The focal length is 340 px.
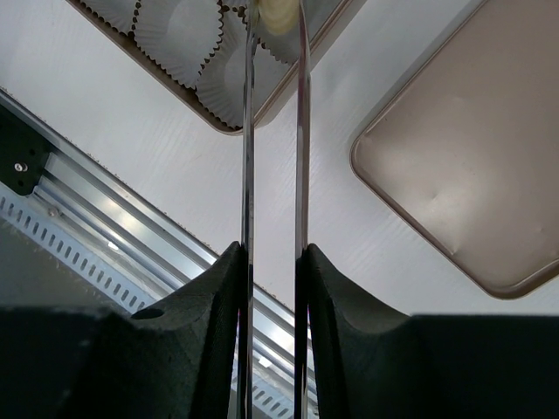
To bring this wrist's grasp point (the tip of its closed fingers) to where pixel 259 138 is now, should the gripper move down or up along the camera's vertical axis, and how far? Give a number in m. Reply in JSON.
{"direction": "up", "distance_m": 0.077}

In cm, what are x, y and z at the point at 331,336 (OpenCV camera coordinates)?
(1.0, 2.6, 7.0)

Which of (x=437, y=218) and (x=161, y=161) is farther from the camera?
(x=161, y=161)

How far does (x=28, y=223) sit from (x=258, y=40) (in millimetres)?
323

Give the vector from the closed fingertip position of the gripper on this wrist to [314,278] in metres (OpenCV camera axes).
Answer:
(0.014, 0.004, -0.040)

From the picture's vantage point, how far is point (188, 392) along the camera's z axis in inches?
2.42

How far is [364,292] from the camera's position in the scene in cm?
9.4

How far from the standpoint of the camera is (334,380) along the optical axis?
0.065m

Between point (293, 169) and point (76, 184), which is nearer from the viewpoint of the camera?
point (293, 169)

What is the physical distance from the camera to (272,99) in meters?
0.224

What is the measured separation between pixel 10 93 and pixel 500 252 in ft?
1.514

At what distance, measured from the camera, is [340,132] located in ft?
0.884

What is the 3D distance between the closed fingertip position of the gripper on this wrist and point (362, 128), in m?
0.156

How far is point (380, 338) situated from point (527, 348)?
1.6 cm

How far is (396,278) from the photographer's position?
0.300m

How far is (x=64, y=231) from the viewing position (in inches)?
14.31

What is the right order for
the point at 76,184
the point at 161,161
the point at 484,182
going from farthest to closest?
the point at 76,184, the point at 161,161, the point at 484,182

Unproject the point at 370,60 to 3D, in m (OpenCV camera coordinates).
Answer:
(0.066, -0.109, 0.248)

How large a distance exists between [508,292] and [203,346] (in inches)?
11.79

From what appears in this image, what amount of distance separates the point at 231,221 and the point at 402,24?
208 mm

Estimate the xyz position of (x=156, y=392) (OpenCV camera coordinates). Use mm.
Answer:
(-19, 28, 52)

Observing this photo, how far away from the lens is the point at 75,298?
395 millimetres

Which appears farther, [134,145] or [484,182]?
[134,145]

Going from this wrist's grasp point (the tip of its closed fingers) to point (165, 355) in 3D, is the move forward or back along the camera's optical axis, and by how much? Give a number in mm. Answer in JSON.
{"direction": "back", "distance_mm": 101}

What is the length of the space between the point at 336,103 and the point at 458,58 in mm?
88

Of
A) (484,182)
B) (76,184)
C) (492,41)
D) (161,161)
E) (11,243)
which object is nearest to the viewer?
(492,41)

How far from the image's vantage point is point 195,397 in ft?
0.214
